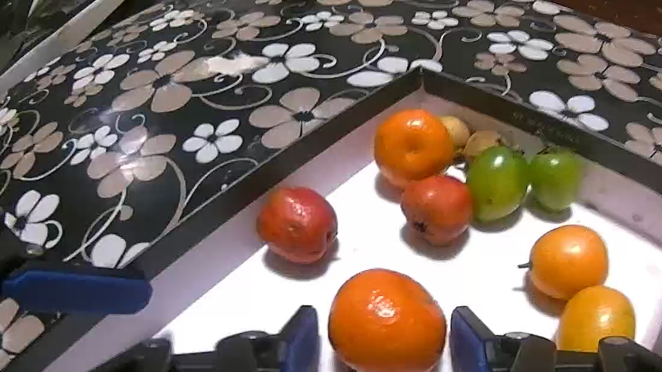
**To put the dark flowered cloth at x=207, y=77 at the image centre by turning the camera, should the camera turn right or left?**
left

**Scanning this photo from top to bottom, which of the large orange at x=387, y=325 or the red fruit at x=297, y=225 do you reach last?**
the large orange

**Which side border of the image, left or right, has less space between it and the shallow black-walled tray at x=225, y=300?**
left

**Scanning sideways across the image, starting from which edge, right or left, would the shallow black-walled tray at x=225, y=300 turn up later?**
right

